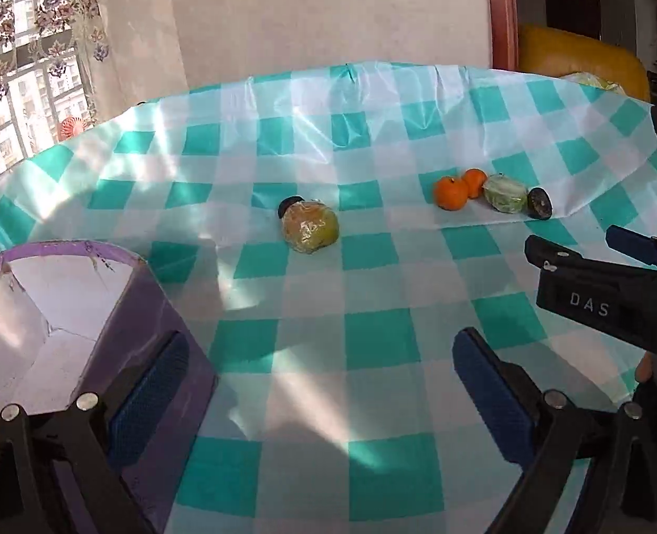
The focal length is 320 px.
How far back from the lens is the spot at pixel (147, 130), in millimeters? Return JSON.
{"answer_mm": 428}
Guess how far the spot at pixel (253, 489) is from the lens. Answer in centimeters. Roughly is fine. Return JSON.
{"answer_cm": 17}
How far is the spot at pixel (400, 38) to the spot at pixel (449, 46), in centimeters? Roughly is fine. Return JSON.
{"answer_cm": 13}
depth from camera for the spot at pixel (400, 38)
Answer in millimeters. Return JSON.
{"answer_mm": 673}
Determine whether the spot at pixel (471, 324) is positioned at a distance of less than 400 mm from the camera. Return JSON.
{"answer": true}
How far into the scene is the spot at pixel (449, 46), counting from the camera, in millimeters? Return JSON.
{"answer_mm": 637}
